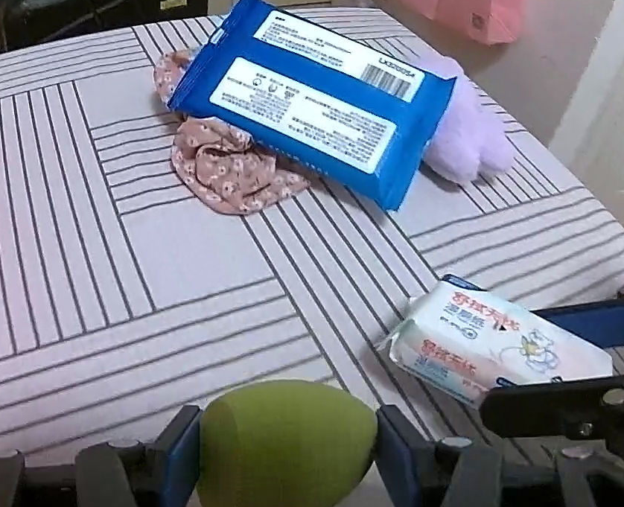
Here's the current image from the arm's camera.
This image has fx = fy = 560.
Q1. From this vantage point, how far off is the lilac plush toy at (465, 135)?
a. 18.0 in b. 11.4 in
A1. b. 11.4 in

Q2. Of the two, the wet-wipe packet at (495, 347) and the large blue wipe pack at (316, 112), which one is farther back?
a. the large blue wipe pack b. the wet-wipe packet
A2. a. the large blue wipe pack

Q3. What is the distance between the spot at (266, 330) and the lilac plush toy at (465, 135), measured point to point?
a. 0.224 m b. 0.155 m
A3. b. 0.155 m

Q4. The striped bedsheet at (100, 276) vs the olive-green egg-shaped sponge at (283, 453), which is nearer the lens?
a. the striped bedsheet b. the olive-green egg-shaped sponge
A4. b. the olive-green egg-shaped sponge

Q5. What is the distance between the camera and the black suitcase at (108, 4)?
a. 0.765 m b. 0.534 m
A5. a. 0.765 m

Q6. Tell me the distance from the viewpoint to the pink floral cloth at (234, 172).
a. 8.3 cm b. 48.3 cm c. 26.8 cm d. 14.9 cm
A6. c. 26.8 cm

